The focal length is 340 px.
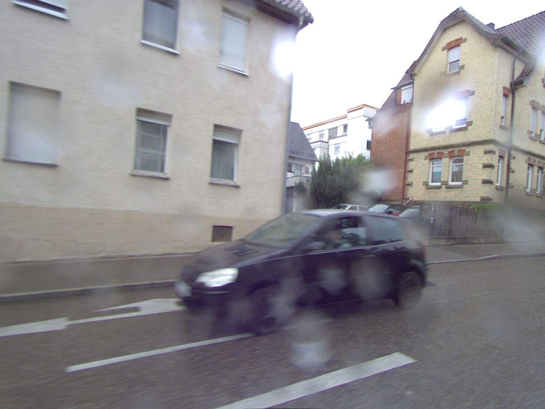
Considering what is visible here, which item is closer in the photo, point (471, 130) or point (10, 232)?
point (10, 232)

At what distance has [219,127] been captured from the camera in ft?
30.4

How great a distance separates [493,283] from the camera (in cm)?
664

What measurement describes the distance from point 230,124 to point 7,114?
4.80 m

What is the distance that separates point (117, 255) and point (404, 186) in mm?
17626

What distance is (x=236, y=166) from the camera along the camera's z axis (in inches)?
375

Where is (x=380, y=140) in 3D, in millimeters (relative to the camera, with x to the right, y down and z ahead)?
(7410, -4180, 22635)

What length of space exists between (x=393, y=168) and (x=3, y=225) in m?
19.8

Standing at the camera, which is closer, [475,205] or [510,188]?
[475,205]

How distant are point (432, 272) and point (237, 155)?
602 centimetres

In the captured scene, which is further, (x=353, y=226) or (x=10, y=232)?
(x=10, y=232)

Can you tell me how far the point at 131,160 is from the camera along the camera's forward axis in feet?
27.7

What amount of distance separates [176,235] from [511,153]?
1771cm

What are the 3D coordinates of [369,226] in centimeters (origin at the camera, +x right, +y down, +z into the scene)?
(182, 40, 619)

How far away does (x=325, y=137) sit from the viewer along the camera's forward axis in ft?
159

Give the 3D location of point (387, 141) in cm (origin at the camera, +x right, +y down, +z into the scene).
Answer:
(770, -403, 2211)

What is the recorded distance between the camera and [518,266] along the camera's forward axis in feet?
28.8

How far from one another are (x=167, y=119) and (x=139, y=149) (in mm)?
997

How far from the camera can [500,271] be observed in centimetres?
806

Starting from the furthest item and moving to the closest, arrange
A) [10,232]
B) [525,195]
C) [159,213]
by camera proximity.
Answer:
[525,195], [159,213], [10,232]

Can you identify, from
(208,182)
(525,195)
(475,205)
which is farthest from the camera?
(525,195)

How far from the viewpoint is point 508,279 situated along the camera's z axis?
7.12m

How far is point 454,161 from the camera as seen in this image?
21357 mm
